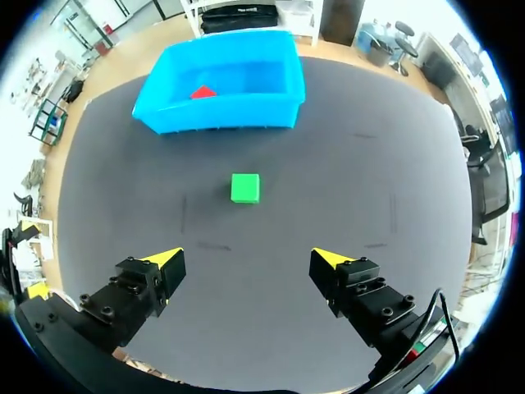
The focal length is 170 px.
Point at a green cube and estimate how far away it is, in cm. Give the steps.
Pixel: (244, 184)
Edges: (245, 174), (245, 203)
Size in the image = 203 - 174 = 29 px
Real size ≈ 3.2 cm
Depth = focal length × real size / size in the image = 170 × 3.2 / 29 = 18.8 cm
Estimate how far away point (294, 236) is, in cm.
20.3
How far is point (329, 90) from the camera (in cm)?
23.9
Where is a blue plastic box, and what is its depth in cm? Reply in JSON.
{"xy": [252, 69], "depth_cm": 25.7}
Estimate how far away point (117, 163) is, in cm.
25.1
